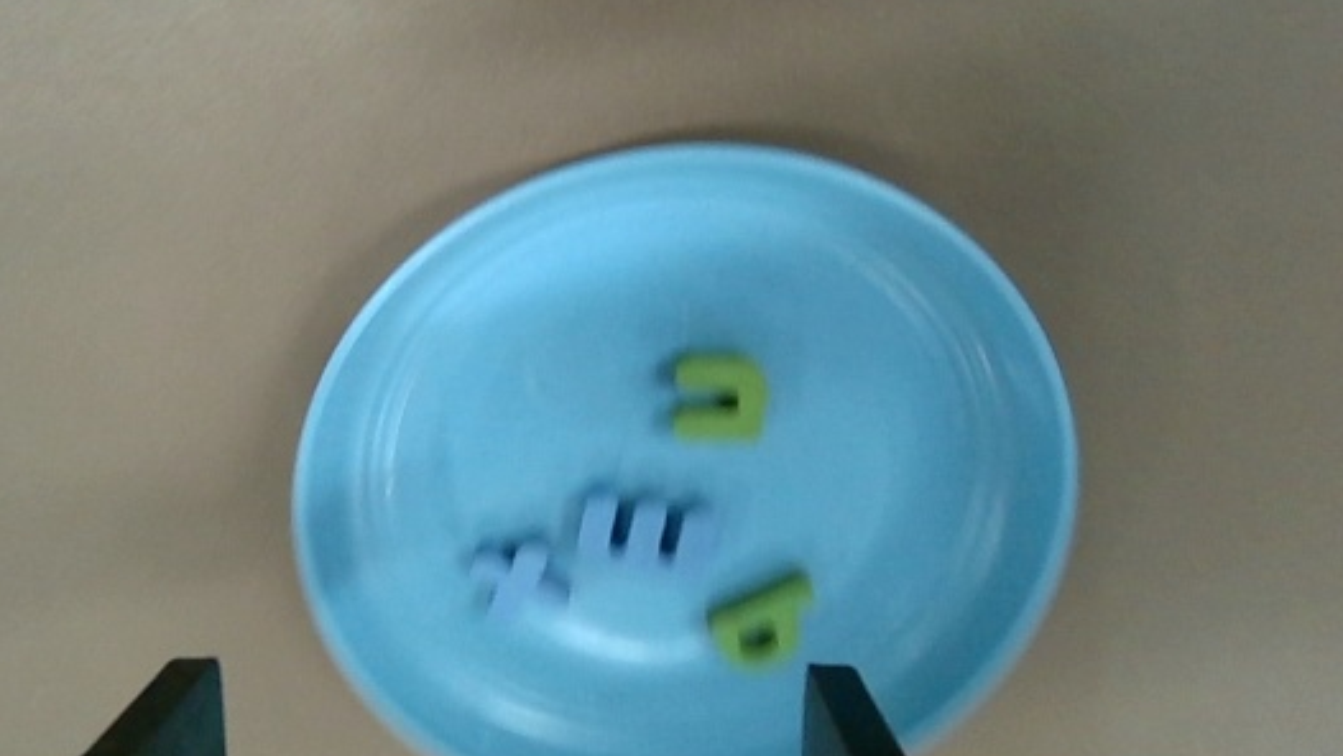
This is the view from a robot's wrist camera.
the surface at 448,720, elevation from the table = 1.8 cm
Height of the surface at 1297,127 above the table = 0.0 cm
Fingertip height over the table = 11.6 cm
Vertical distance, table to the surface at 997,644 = 2.6 cm
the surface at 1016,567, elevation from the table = 2.2 cm
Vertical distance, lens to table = 24.6 cm
